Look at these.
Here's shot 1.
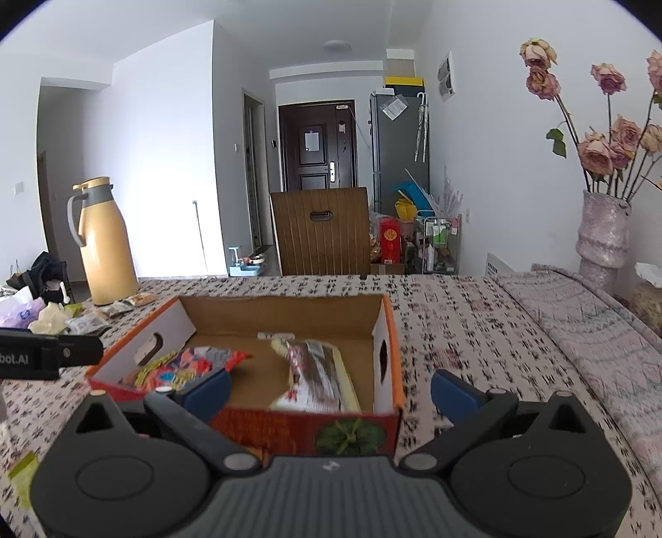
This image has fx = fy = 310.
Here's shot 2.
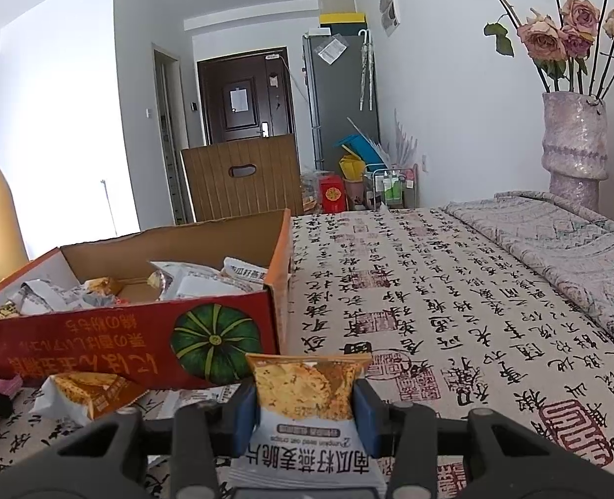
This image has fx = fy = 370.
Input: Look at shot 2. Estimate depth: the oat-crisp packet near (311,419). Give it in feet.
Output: 0.4 ft.
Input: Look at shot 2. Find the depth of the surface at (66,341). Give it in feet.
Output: 0.7 ft.
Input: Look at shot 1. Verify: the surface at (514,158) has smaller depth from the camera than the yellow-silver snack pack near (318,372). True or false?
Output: False.
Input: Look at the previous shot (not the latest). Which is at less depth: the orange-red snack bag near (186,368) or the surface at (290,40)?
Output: The orange-red snack bag near (186,368).
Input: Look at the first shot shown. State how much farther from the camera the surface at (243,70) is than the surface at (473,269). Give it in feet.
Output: 3.5 ft.
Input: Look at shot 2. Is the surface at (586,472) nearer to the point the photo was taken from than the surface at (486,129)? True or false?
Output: True.
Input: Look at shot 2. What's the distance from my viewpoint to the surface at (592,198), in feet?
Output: 1.6 ft.
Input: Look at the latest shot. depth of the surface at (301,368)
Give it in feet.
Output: 0.4 ft.
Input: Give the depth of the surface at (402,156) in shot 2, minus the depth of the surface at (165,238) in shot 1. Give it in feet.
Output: -1.6 ft.
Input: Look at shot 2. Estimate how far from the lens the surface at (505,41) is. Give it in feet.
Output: 1.6 ft.
